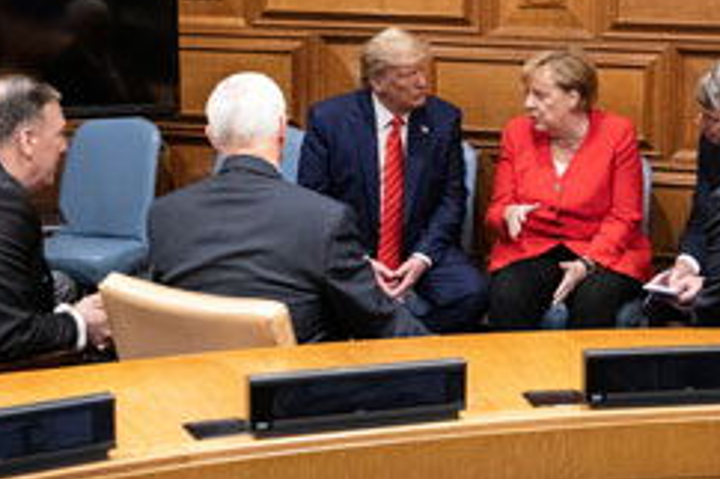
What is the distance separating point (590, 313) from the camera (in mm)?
4849

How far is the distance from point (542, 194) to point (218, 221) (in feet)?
6.54

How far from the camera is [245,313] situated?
286cm

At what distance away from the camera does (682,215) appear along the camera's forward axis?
5.54 metres

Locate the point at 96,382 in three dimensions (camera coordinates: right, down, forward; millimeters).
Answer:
(-384, 209, 2524)

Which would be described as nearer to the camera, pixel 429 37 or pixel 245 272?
pixel 245 272

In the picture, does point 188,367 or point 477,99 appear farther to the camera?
point 477,99

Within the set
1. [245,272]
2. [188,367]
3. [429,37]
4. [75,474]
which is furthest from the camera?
[429,37]

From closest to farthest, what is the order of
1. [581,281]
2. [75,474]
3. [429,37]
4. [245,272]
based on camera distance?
[75,474]
[245,272]
[581,281]
[429,37]

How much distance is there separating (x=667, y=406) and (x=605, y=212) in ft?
9.16

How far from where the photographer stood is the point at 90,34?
5.65 m

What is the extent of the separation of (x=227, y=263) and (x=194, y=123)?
10.1 ft

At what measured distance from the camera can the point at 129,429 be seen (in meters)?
2.29

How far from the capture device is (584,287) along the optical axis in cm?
492

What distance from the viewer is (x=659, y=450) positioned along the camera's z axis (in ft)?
7.58

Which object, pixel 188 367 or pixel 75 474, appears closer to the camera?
pixel 75 474

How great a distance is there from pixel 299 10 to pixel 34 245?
2732mm

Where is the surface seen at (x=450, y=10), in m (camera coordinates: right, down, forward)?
(0.32, -0.80, 5.86)

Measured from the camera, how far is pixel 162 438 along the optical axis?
2241 millimetres

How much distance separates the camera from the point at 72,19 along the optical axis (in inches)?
222

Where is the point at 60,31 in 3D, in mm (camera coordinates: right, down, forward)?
(-983, -690, 5646)

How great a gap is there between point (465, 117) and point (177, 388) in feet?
11.5

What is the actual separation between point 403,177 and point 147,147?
3.35 ft
